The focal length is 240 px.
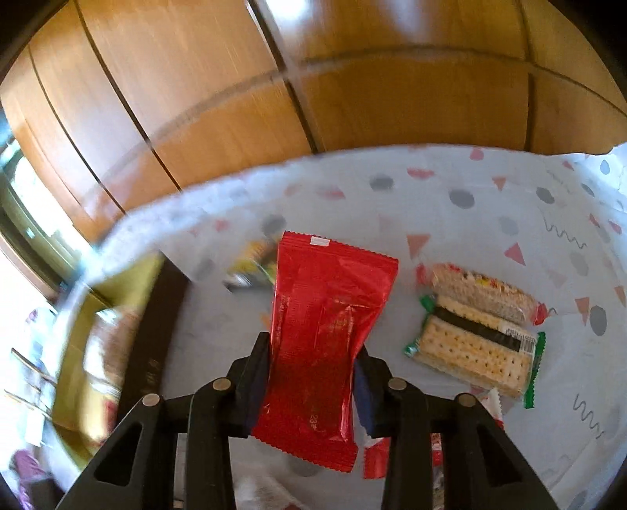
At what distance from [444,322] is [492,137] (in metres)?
0.340

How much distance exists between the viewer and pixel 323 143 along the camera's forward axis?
1.204ft

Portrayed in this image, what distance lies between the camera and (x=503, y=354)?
0.366 feet

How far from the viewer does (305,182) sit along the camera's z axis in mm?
320

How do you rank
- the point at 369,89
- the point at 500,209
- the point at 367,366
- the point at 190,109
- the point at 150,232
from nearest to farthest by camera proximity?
1. the point at 367,366
2. the point at 500,209
3. the point at 369,89
4. the point at 190,109
5. the point at 150,232

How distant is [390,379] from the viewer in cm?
8.1

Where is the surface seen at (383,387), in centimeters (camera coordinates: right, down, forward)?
(2.7, 4.0, 7.7)

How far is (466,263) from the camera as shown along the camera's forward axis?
177 millimetres

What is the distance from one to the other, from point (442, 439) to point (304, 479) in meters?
0.106

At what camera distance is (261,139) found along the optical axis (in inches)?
15.08

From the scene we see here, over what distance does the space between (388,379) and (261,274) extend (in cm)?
12.8

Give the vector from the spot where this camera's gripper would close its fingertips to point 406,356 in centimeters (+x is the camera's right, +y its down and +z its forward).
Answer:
(6.7, 2.0, 2.3)

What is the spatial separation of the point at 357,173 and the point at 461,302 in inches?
8.79

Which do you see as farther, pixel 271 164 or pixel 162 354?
pixel 271 164

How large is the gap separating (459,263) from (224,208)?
0.324m

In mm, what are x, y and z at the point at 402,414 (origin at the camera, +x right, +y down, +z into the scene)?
(29, 43, 61)

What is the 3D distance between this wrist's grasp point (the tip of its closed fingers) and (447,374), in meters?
0.098

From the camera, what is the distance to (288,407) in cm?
10.2

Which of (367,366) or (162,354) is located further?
(162,354)

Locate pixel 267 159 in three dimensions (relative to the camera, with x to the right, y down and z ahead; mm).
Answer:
(-79, -218, 417)

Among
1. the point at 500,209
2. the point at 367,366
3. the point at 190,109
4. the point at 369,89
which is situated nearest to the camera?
the point at 367,366

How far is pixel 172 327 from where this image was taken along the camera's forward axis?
0.223m

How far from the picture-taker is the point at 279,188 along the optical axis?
0.331 m

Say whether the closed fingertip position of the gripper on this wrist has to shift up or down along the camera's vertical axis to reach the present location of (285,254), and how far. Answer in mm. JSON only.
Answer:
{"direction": "up", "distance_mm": 45}

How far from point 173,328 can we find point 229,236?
134 millimetres

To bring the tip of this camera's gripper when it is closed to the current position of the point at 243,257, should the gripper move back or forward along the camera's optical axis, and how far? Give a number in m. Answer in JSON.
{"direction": "forward", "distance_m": 0.074}

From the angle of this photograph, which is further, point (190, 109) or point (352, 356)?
point (190, 109)
